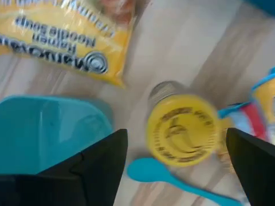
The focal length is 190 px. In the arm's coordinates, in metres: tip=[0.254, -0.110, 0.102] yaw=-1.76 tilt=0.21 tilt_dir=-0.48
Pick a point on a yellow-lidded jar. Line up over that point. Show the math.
Yellow-lidded jar: at (182, 131)
Where the gripper would land: (179, 135)
Gap right in the image ≈ 0.002 m
Gap up in the image ≈ 0.002 m
Image right, in the arm's axes = (cos(yaw), sin(yaw)) = (cos(-1.76), sin(-1.76)) = (-0.188, -0.982)
Image up, in the arm's axes = (-sin(yaw), cos(yaw)) = (0.982, -0.188)
Move = gap right × image right + gap up × image up = 0.002 × (-0.188, -0.982) + 0.002 × (0.982, -0.188) = (0.002, -0.002) m
Target = tip + move = (0.254, -0.110) + (0.002, -0.002) = (0.256, -0.112) m
Distance to move = √(0.002² + (-0.002)²) = 0.003 m
Lined up to begin with (within 0.02 m)? 0.003 < 0.02, so yes
